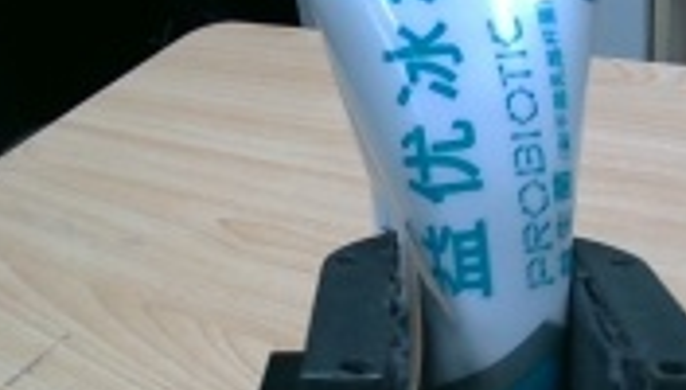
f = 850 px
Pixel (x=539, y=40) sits 8.1 cm from the camera.
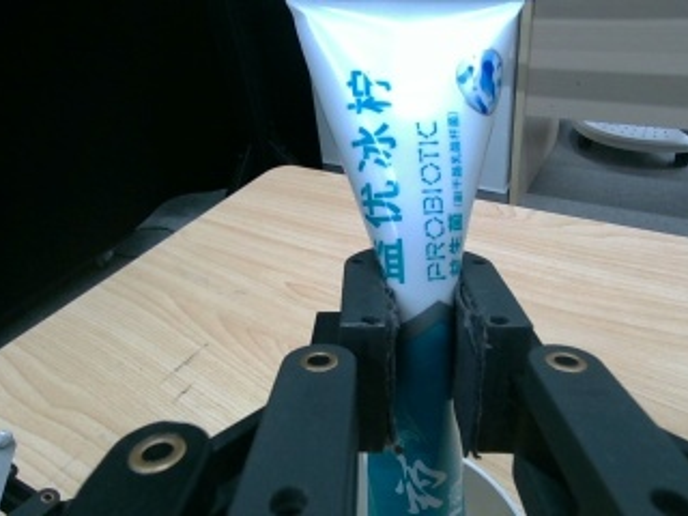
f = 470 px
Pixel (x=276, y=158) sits 145.6 cm from the camera.
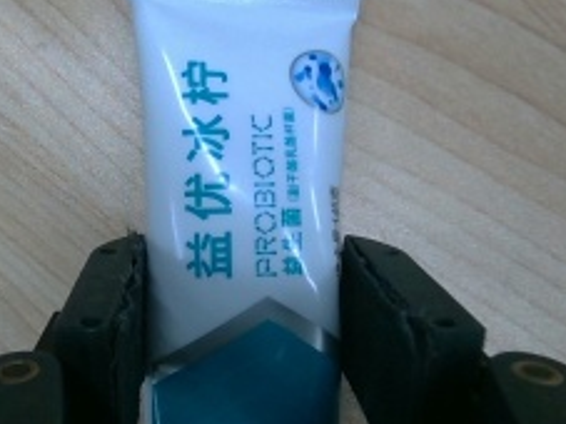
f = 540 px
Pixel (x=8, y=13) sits 11.0 cm from the camera.
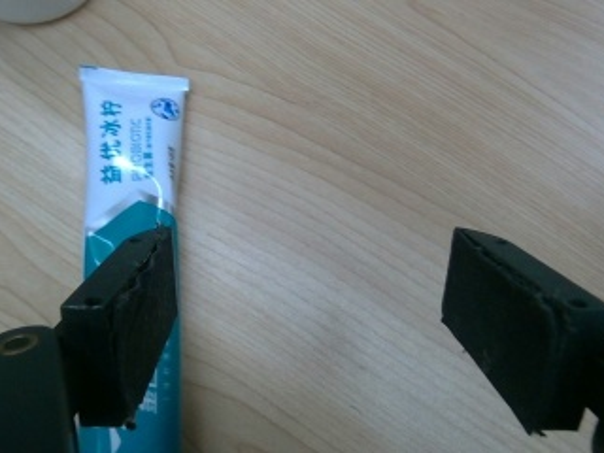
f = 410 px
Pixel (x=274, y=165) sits 18.3 cm from the camera.
